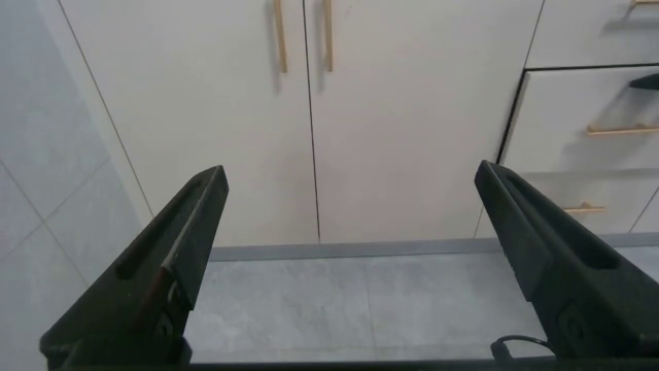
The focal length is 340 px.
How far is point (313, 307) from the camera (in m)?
0.927
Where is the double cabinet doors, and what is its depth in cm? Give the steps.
Pixel: (304, 103)
Opposite edges: (114, 123), (506, 123)
Apparent size = 506 − 114 = 392 px
Actual size ≈ 82.2 cm
Distance from the camera = focal length × actual size / apparent size = 340 × 82.2 / 392 = 71.3 cm
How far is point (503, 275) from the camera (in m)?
0.979
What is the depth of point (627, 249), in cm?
102.0
